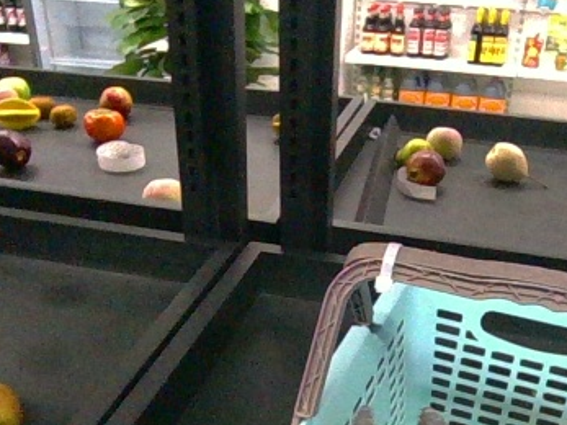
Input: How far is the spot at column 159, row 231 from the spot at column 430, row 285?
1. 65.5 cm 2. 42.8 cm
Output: 1. 65.5 cm
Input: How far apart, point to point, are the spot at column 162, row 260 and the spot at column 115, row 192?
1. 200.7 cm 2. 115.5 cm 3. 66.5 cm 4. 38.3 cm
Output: 4. 38.3 cm
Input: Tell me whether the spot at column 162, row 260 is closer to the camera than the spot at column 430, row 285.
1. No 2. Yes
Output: 1. No
